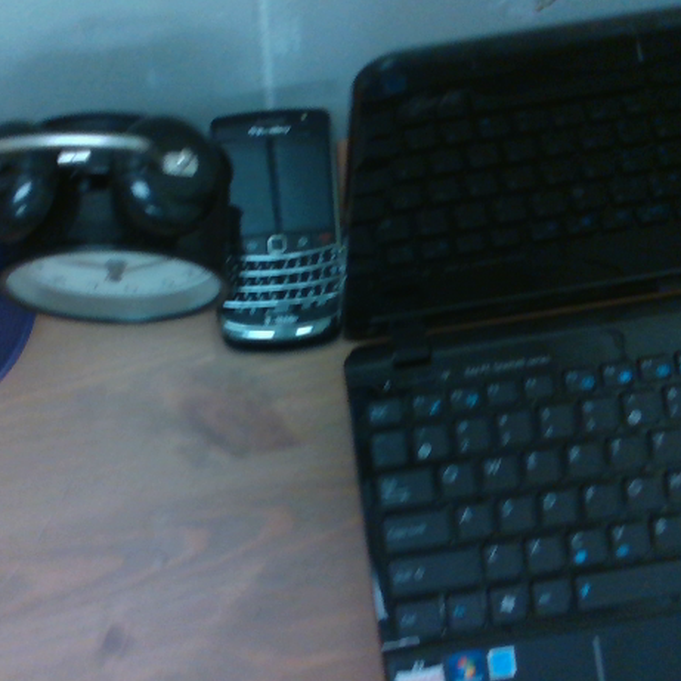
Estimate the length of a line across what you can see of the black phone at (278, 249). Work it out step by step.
Physical size ≈ 11.0 cm
Edge pixels: (272, 112), (283, 345)
Size in the image = √((283 − 272)² + (345 − 112)²) = 233 px
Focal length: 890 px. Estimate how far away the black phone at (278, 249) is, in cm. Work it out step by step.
Distance = focal length × physical size ÷ size in the image = 890 × 11.0 ÷ 233 = 42.0 cm
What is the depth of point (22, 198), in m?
0.318
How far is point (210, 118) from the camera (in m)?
0.433
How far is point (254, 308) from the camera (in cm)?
40.0
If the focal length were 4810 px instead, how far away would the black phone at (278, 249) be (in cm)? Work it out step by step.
Distance = focal length × physical size ÷ size in the image = 4810 × 11.0 ÷ 233 = 227.1 cm
